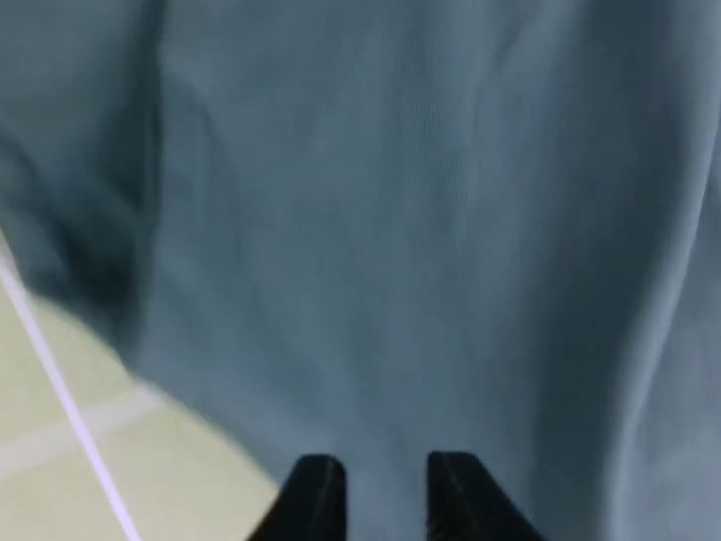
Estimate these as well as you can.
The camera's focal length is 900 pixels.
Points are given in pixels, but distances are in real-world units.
Going straight from the spot at (546, 369) to the spot at (47, 299) covers 12.3 centimeters.
In camera coordinates, the spot at (47, 299) has a depth of 21.3 centimeters.
Looking through the camera, the spot at (165, 297) is about 21.5 centimeters away.
The distance between the lens and the spot at (691, 150) is 22.8 centimeters.
The camera is separated from the spot at (668, 92) by 22.8 centimeters.
The picture puts the spot at (255, 136) at a depth of 21.6 centimeters.
